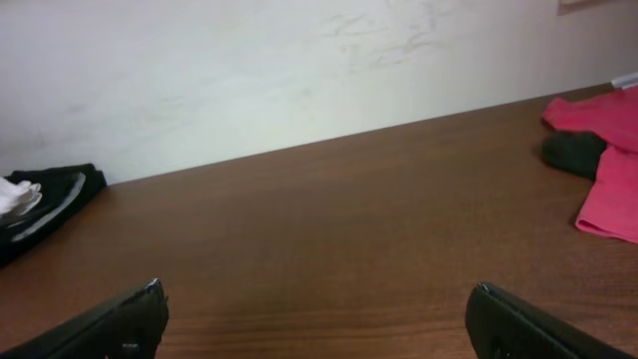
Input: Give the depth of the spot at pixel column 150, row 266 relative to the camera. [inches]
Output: 16.5
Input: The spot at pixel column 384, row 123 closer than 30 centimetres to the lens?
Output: no
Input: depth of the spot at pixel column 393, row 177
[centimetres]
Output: 45.8
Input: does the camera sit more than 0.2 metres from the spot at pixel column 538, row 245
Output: yes
